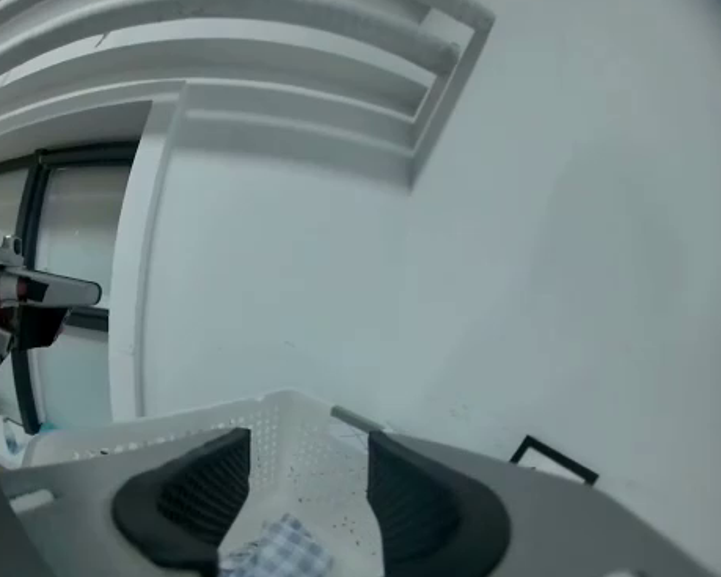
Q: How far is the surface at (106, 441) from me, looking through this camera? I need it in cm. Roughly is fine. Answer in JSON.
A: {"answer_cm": 12}
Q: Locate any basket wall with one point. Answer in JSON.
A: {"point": [314, 464]}
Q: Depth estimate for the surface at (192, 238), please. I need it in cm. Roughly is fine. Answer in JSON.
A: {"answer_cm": 68}
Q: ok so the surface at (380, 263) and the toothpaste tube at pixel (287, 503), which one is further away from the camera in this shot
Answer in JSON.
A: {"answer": null}
